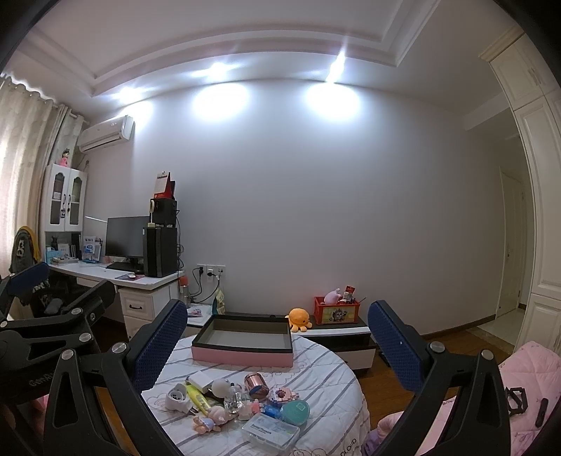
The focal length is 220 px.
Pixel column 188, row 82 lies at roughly 1.6 m from the camera.
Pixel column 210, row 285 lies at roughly 1.7 m from the camera.
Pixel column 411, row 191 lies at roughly 1.7 m from the camera.
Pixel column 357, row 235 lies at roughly 1.7 m from the camera.
